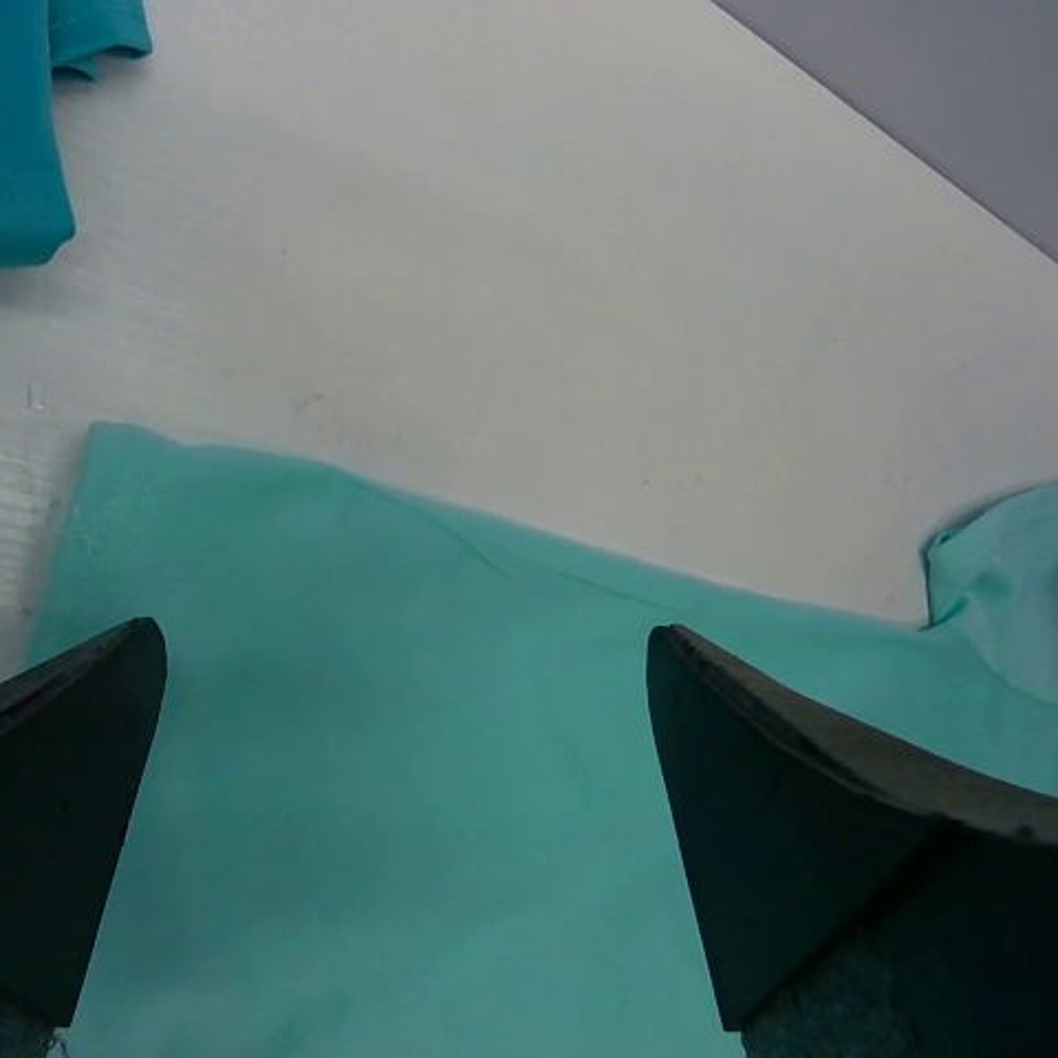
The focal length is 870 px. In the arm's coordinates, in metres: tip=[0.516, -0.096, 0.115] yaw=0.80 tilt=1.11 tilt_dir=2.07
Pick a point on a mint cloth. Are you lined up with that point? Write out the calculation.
Mint cloth: at (404, 843)
Going straight down, the gripper lands at: (237, 644)
Error right in the image ≈ 0.052 m
Error up in the image ≈ -0.055 m
Image right, in the arm's axes = (cos(yaw), sin(yaw)) = (cos(0.80), sin(0.80)) = (0.697, 0.717)
Image up, in the arm's axes = (-sin(yaw), cos(yaw)) = (-0.717, 0.697)
Move = error right × image right + error up × image up = 0.052 × (0.697, 0.717) + (-0.055) × (-0.717, 0.697) = (0.076, -0.001) m
Target = tip + move = (0.516, -0.096) + (0.076, -0.001) = (0.592, -0.097) m
Distance to move = √(0.076² + (-0.001)²) = 0.076 m
Lined up (within 0.02 m)? 0.076 ≥ 0.02, so no
